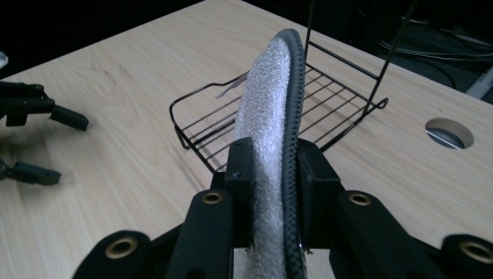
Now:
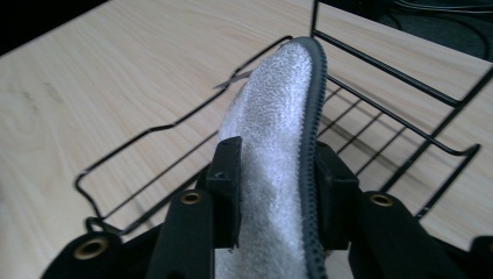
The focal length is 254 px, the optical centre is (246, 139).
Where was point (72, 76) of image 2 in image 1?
[138, 63]
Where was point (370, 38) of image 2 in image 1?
[343, 54]
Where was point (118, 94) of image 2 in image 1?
[173, 75]
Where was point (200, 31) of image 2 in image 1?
[229, 42]
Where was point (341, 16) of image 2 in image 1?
[326, 40]
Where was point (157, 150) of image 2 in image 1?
[203, 108]
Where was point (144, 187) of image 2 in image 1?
[196, 126]
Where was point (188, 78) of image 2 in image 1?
[222, 69]
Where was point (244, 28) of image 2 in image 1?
[260, 42]
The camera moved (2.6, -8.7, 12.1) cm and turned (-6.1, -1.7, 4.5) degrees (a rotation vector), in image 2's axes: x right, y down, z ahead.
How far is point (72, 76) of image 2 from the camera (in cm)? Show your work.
Match in image 1: (138, 63)
Lens distortion: small
With the camera's turn undone = (138, 63) rotated by (6.1, 1.7, -4.5) degrees = (136, 42)
Parallax in x = 136 - 72 = 64 px
Pixels from centre = 136 - 246 = -110 px
Depth = (focal length · move right - pixels from centre · move ahead) / parallax = (254 · 2.6 - (-110) · 12.1) / 64 = (660.4 - (-1331)) / 64 = 1991.4 / 64 = 31.1 cm
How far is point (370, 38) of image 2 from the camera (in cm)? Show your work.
Match in image 1: (343, 54)
Lens distortion: small
With the camera's turn undone = (343, 54) rotated by (6.1, 1.7, -4.5) degrees = (348, 13)
Parallax in y = 13 - 38 = -25 px
Pixels from centre = 13 - 139 = -126 px
Depth = (focal length · move down - pixels from centre · move ahead) / parallax = (254 · (-8.7) - (-126) · 12.1) / (-25) = (-2209.8 - (-1524.6)) / (-25) = -685.2 / (-25) = 27.4 cm
